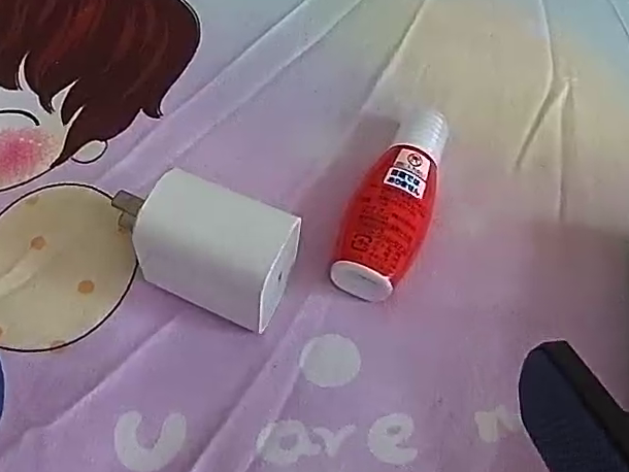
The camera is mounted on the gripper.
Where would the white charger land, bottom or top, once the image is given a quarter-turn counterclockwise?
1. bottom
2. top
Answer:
1
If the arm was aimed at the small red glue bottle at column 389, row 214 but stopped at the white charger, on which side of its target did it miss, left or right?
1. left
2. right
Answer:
1
